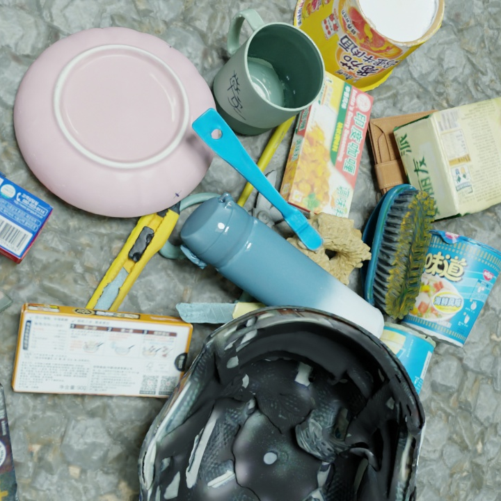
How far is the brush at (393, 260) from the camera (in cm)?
68.8
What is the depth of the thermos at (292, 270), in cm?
61.4
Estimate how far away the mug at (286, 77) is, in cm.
63.1
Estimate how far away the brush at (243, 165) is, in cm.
61.8
